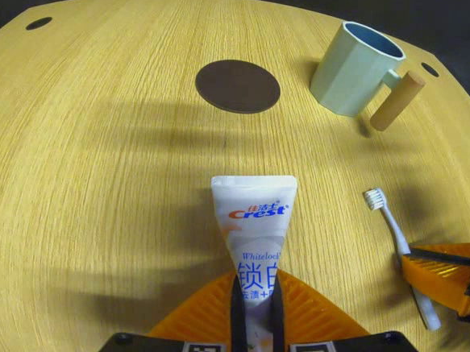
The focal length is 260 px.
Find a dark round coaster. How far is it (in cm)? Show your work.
Position in the image: (237, 86)
Edges: (195, 80), (280, 93)
Size in the image = sqrt((280 - 195)**2 + (93 - 80)**2) = 86 px
Real size ~ 9.3 cm
Depth = focal length * real size / size in the image = 260 * 9.3 / 86 = 28.1 cm
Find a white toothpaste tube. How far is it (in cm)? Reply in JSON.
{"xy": [254, 223], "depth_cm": 12.8}
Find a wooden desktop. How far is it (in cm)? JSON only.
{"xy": [60, 175], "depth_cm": 16.9}
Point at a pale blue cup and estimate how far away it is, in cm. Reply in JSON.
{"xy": [353, 68], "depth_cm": 22.9}
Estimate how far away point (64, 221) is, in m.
0.152
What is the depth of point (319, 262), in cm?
18.7
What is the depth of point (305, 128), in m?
0.257
